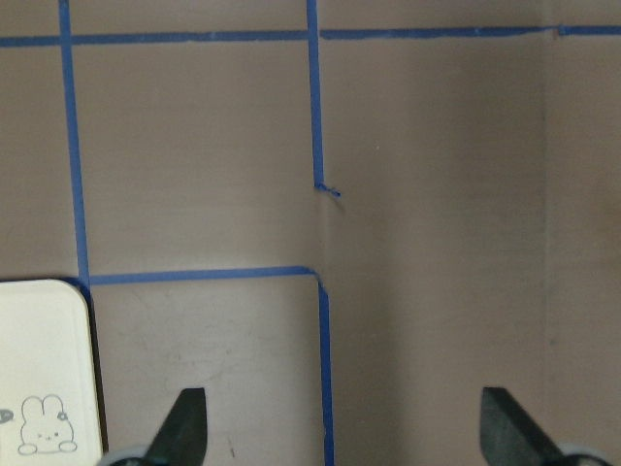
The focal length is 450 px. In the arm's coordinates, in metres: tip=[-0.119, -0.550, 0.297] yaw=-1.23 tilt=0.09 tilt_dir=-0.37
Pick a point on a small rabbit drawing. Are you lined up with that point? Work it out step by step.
Small rabbit drawing: pixel (46, 429)
Spot straight below the gripper: (311, 276)
Error right in the picture ≈ -0.277 m
Error up in the picture ≈ -0.151 m
Picture right, in the arm's axes = (cos(yaw), sin(yaw)) = (cos(-1.23), sin(-1.23)) = (0.334, -0.942)
Picture up, in the arm's axes = (-sin(yaw), cos(yaw)) = (0.942, 0.334)
Move = error right · picture right + error up · picture up = -0.277 · (0.334, -0.942) + (-0.151) · (0.942, 0.334) = (-0.235, 0.210) m
New position = tip + move = (-0.119, -0.550) + (-0.235, 0.210) = (-0.354, -0.340) m
Distance to move = √((-0.235)² + 0.210²) = 0.315 m
Lined up (within 0.02 m)? 0.315 ≥ 0.02, so no
